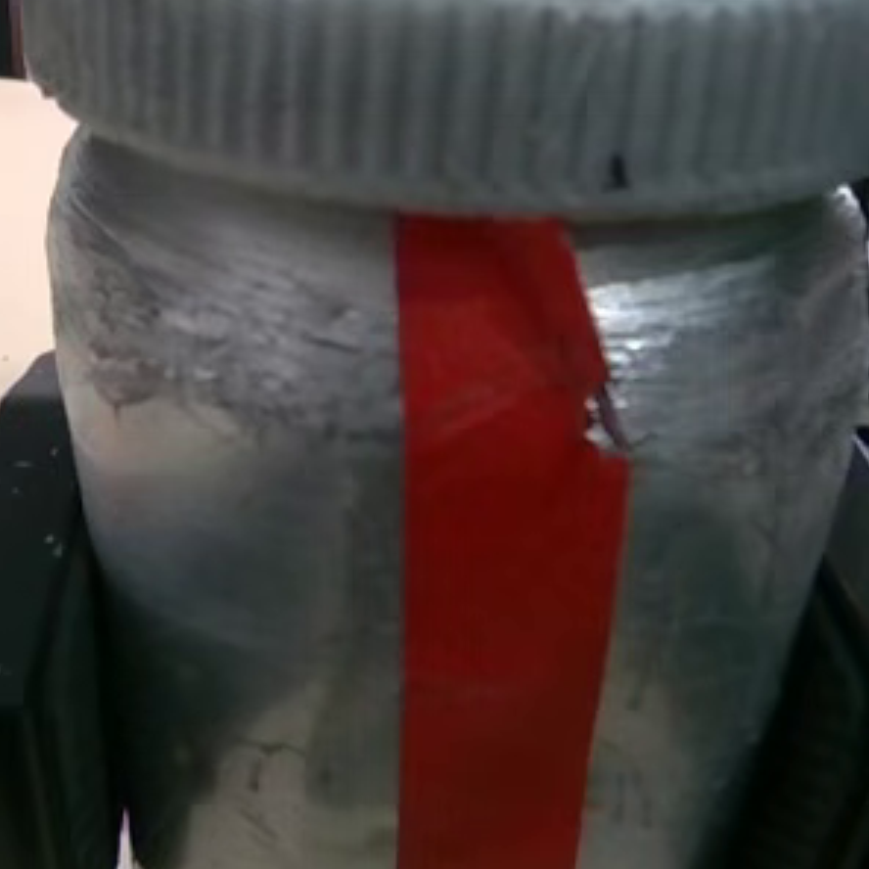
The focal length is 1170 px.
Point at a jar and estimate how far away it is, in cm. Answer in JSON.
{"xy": [456, 550], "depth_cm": 5.6}
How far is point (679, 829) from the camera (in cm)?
6.5
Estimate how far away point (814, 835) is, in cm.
6.2
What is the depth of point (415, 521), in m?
0.06
